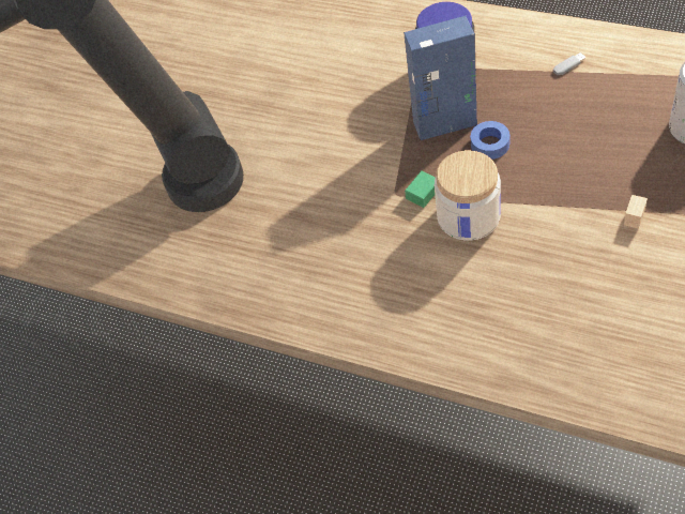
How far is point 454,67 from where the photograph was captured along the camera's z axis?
1.327 metres

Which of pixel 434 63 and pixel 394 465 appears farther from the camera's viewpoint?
pixel 394 465

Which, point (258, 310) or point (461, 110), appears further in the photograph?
point (461, 110)

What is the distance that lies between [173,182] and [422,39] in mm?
403

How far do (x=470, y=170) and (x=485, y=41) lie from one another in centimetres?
34.9

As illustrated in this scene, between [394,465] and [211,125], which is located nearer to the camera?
[211,125]

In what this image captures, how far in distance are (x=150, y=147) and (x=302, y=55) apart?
0.283 meters

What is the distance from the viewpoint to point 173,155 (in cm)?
130.5

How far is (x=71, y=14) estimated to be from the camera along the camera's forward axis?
1.080 metres

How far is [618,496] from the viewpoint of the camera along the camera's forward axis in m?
1.774

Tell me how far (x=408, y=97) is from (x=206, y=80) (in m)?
0.327

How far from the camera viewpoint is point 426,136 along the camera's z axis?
142.4 cm

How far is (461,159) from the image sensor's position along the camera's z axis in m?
1.277

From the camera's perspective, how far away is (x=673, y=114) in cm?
134.4

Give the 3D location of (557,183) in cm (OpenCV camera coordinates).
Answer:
(29.5, -10.1, 135.3)

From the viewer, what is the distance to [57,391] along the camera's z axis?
2054 millimetres

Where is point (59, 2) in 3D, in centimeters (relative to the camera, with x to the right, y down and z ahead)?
(-30.6, -27.4, 106.3)
